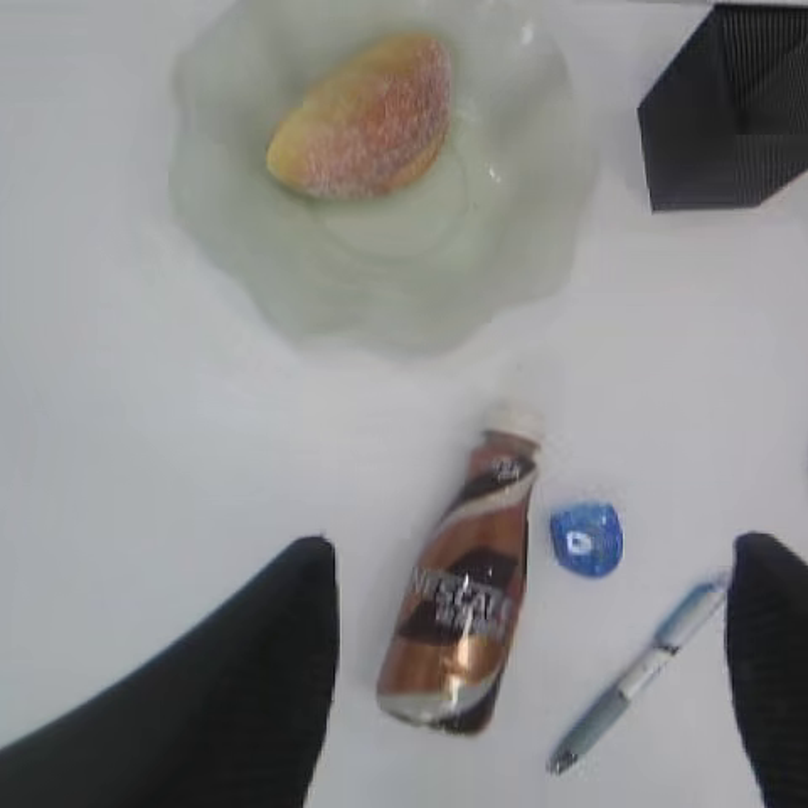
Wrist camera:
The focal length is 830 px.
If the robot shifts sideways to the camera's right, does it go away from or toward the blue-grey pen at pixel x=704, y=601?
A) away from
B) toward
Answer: B
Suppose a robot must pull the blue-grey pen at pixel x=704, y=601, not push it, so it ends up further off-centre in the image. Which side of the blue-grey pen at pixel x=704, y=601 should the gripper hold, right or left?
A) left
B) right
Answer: B
